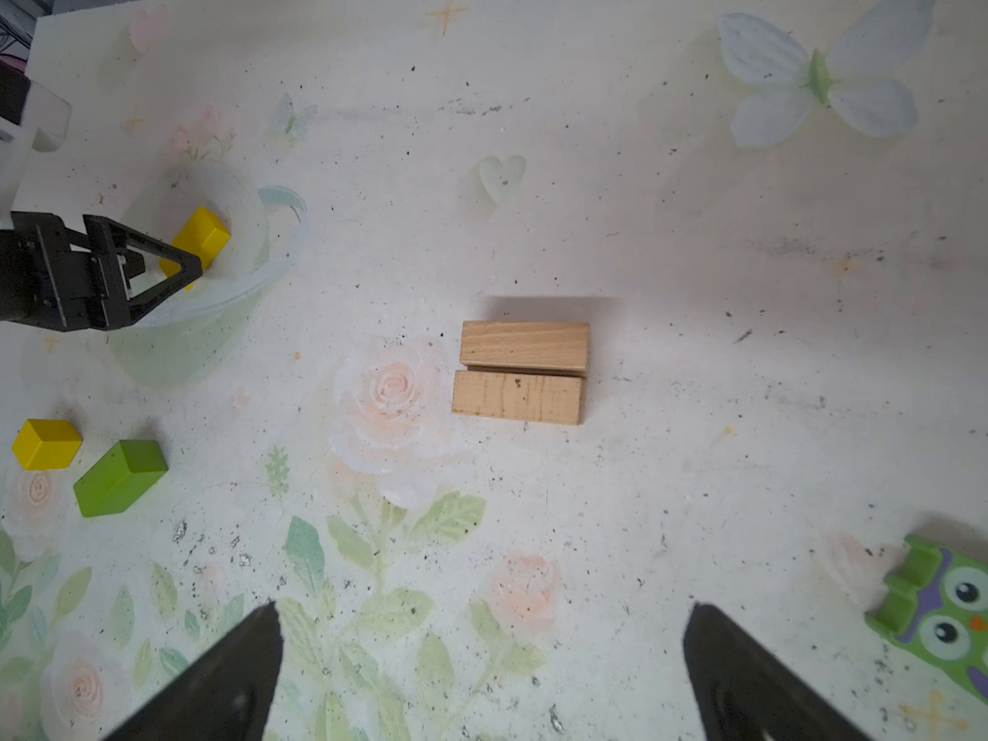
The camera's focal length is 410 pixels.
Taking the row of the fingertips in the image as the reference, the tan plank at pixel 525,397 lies above it.
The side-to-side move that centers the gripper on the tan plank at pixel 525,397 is 2.6 centimeters right.
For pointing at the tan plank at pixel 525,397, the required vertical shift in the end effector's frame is down.
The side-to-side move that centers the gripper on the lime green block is 27.4 centimeters left.
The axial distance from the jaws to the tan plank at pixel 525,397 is 14.7 centimeters.
